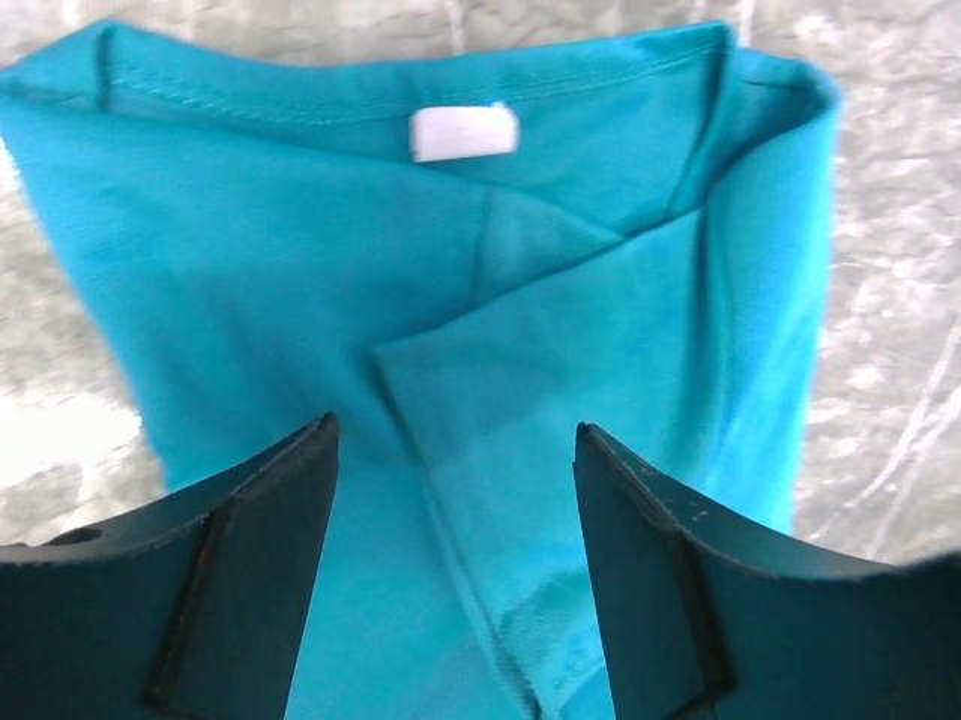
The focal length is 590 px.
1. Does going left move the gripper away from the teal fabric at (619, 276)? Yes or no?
yes
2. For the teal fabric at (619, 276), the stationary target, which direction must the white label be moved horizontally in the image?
right
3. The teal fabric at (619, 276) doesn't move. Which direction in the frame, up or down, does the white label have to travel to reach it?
down
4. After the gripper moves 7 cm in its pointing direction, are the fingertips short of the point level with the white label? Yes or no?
no
